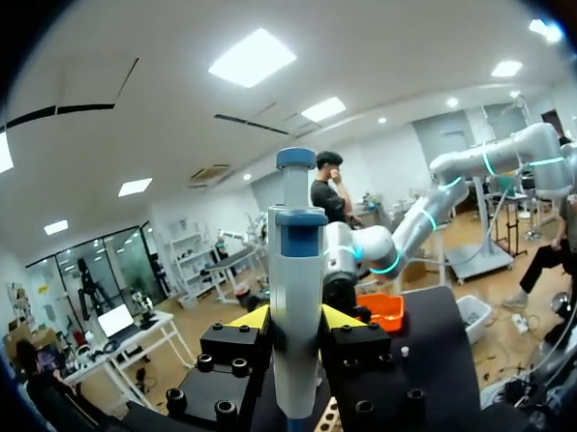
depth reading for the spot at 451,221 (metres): 3.47
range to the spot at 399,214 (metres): 2.41
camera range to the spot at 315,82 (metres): 2.09
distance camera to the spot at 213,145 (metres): 2.98
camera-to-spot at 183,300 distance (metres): 3.73
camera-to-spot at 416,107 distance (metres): 3.25
